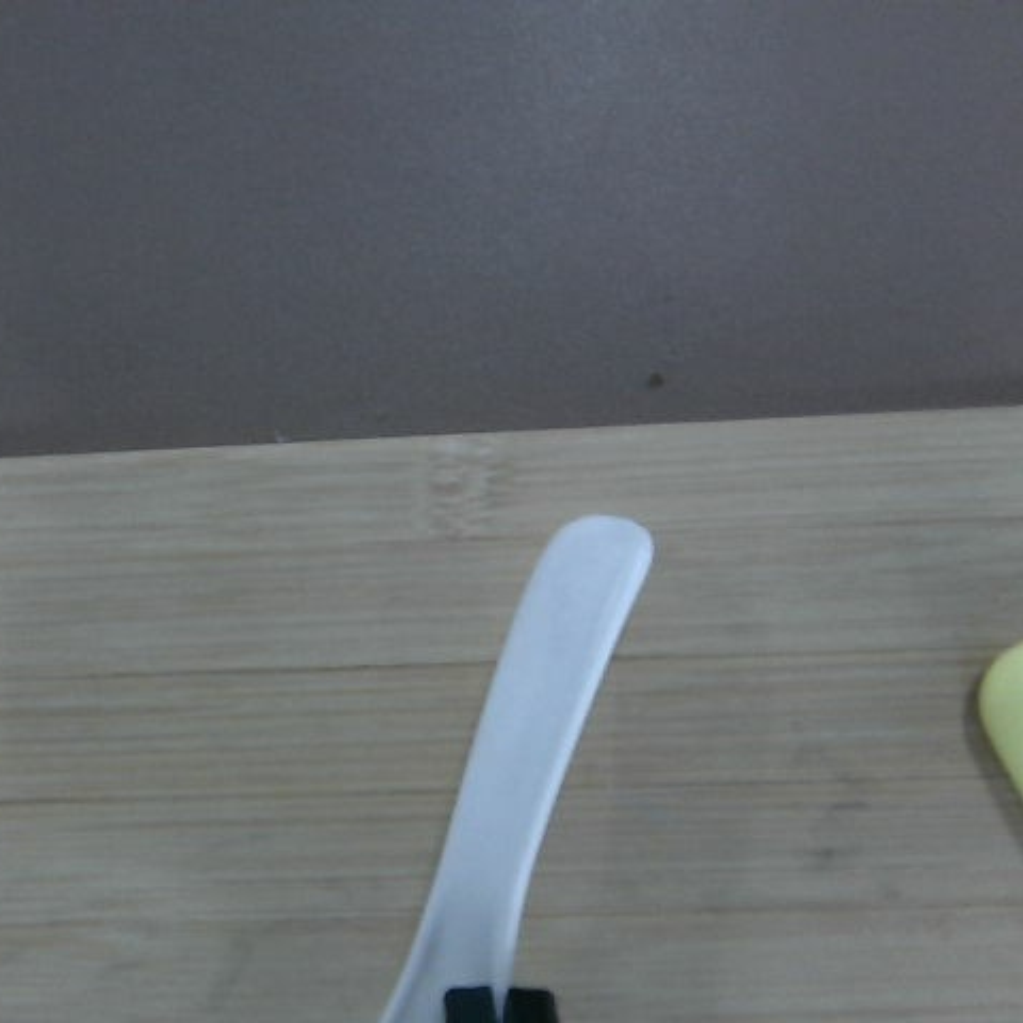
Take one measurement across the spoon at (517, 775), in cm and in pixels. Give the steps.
Physical span ≈ 1.6 cm
Opposite edges: (470, 760), (557, 789)
Span in pixels = √((557 − 470)² + (789 − 760)²) = 92 px
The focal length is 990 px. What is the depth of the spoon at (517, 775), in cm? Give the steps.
Distance = focal length × physical span ÷ span in pixels = 990 × 1.6 ÷ 92 = 17.2 cm
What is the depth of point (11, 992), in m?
0.179
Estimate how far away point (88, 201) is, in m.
0.204
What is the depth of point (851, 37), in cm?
19.7
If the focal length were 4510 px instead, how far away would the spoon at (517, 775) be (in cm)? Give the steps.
Distance = focal length × physical span ÷ span in pixels = 4510 × 1.6 ÷ 92 = 78.4 cm
